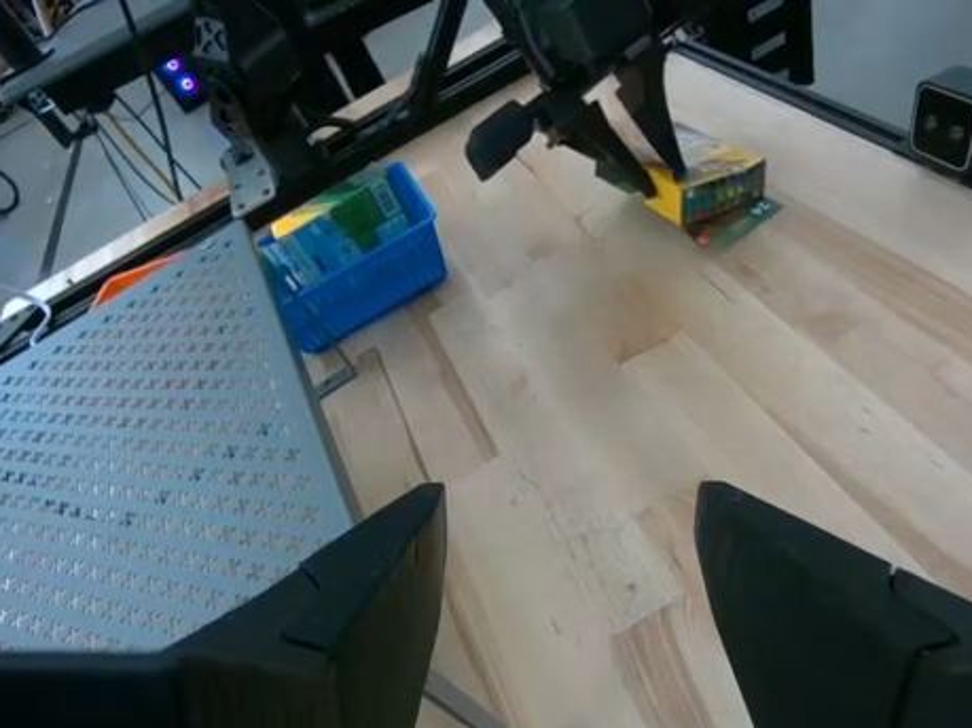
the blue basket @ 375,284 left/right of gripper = left
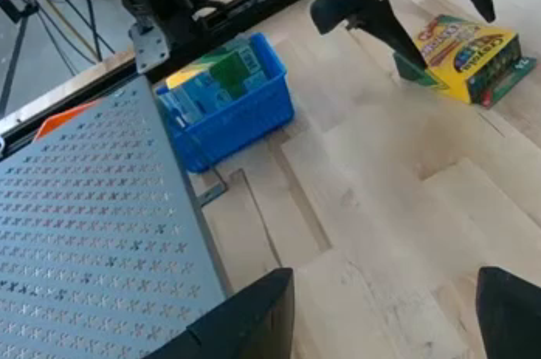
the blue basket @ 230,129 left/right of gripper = left
